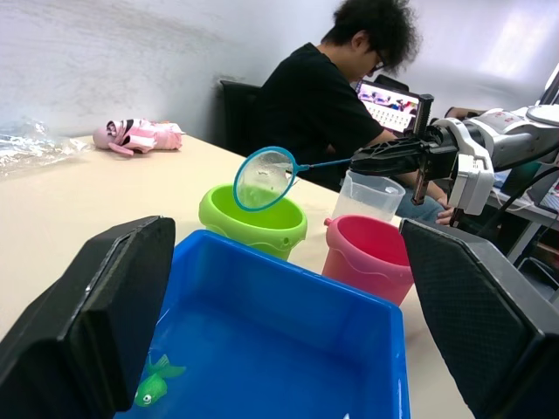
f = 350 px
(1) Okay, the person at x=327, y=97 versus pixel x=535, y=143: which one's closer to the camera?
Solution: It's pixel x=535, y=143.
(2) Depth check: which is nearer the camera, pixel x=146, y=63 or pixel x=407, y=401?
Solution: It's pixel x=407, y=401.
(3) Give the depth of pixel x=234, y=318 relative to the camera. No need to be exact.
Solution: Estimated at 33 cm.
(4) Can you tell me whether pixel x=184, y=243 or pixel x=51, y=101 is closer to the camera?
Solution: Pixel x=184, y=243 is closer to the camera.
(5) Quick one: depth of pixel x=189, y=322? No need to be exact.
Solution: Its depth is about 31 cm.
